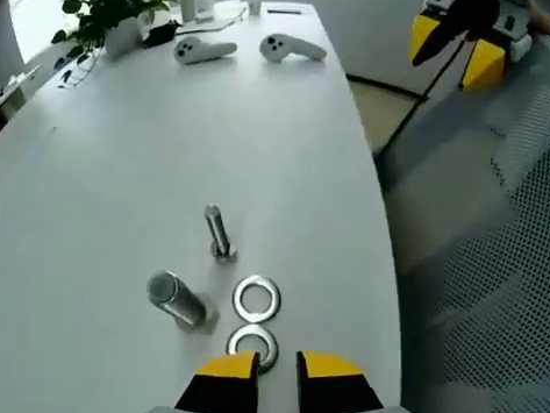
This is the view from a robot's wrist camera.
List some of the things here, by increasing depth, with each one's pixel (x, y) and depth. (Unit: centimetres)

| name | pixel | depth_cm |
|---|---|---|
| thin metal bolt | [165, 290] | 11.2 |
| metal washer | [265, 363] | 15.6 |
| thin metal bolt | [222, 250] | 18.1 |
| metal washer | [268, 284] | 18.4 |
| white game controller | [191, 49] | 36.9 |
| white game controller | [275, 48] | 37.4 |

